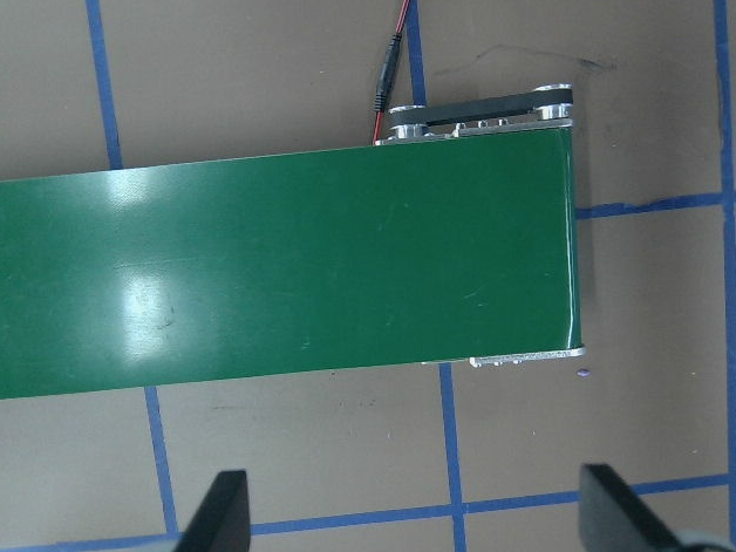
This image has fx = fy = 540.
Prompt: Which of pixel [430, 156] and pixel [722, 456] is at the front, depth-wise?
Response: pixel [430, 156]

Prompt: Where along the depth axis is pixel [607, 397], counting from the camera? (in millimeters) Number only.
Response: 453

Prompt: Please report the distance between the lens and pixel [381, 408]. (in millimeters) Number only.
Response: 454

Prompt: Calculate the distance from pixel [607, 397] to pixel [213, 445]. (in millimeters) Number only.
Response: 334

Prompt: What's the distance to pixel [677, 82] from the camera position? (in millimeters) Number only.
Response: 421

